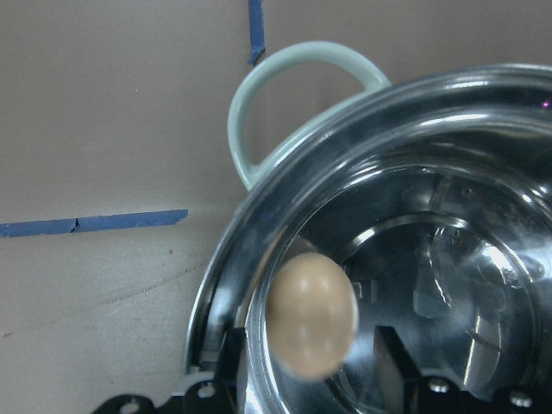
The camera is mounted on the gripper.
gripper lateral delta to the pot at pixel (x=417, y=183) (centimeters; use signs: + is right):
+6.5
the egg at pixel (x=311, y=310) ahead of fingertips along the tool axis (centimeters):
3.6
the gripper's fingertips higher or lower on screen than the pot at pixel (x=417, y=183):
lower
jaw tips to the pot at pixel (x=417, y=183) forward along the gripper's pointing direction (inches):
2.7
